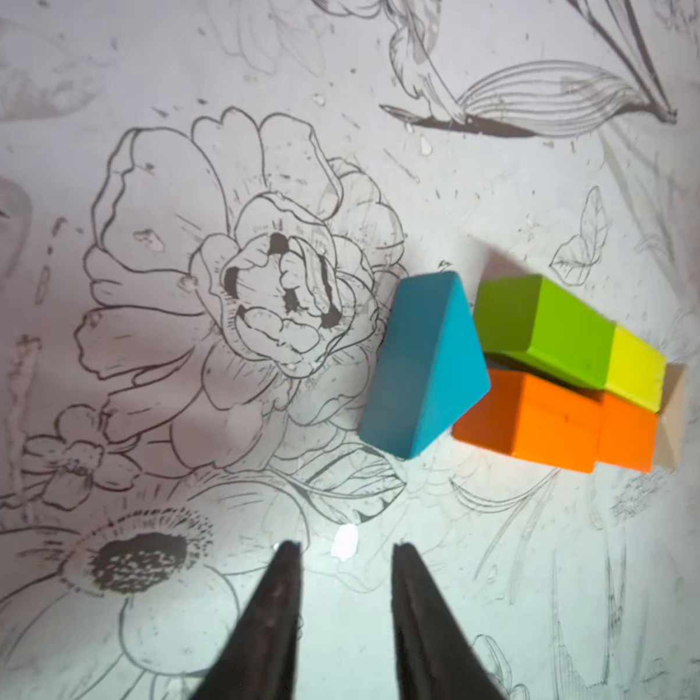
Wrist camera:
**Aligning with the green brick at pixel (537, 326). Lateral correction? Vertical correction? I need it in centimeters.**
7.2 cm right; 2.6 cm up

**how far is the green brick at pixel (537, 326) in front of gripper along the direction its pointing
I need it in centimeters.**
Approx. 7.4 cm

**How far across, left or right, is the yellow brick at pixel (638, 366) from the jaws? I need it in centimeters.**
14.4 cm right

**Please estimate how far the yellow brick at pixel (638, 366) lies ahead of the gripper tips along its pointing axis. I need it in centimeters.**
Approx. 10.7 cm

